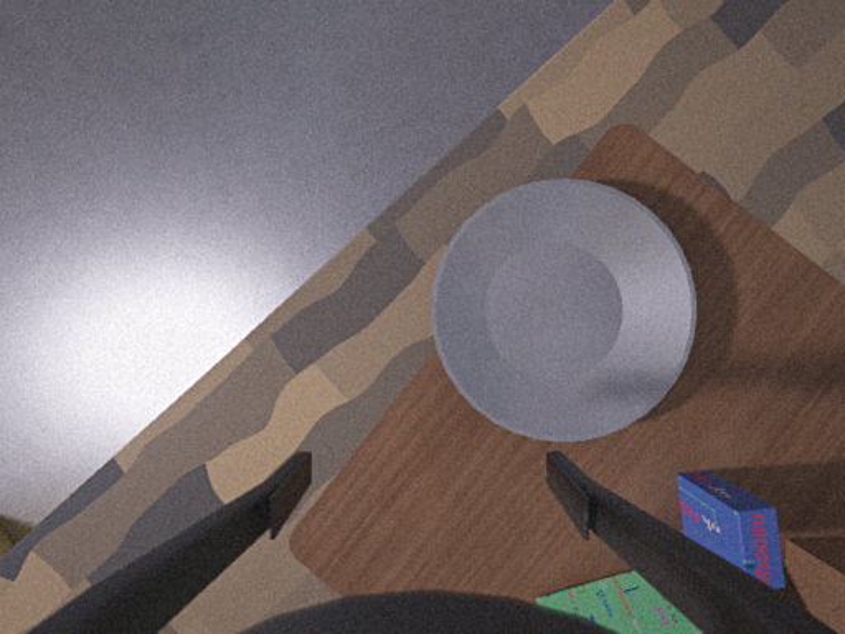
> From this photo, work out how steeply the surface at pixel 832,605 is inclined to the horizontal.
90 degrees
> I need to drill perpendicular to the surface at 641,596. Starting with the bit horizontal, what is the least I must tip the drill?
50 degrees
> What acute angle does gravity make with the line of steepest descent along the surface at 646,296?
60 degrees
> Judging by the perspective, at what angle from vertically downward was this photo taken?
2 degrees
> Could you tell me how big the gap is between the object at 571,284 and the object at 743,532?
53 millimeters
